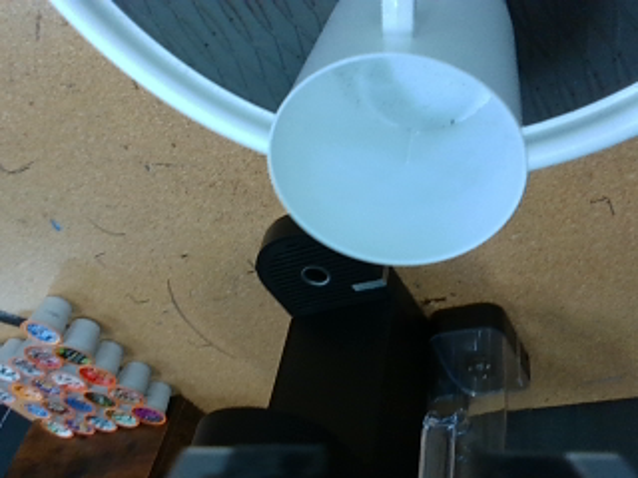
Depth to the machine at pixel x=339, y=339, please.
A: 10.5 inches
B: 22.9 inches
B
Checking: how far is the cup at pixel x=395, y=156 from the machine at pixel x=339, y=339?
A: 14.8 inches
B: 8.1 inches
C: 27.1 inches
A
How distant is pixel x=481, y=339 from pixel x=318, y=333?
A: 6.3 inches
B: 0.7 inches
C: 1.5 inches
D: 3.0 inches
A
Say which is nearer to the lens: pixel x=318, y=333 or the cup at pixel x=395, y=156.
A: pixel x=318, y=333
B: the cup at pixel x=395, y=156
B
